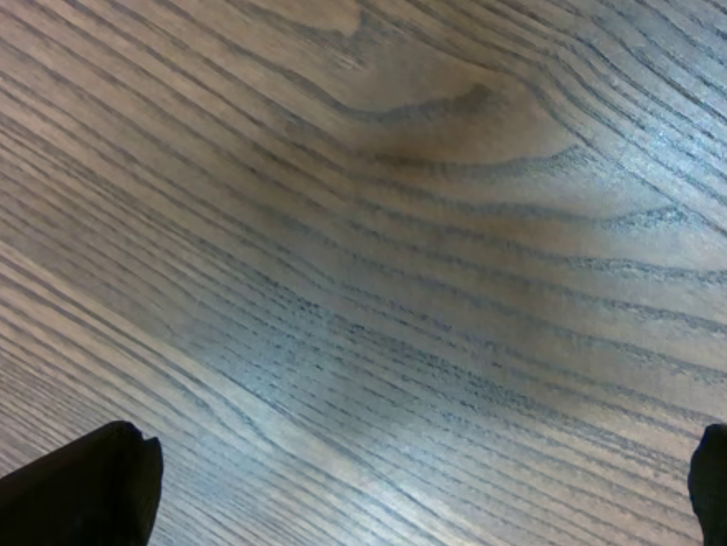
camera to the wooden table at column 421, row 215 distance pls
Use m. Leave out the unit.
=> 0.150
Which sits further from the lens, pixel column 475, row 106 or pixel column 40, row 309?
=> pixel column 40, row 309
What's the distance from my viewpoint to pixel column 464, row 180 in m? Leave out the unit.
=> 0.144
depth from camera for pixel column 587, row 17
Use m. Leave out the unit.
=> 0.126
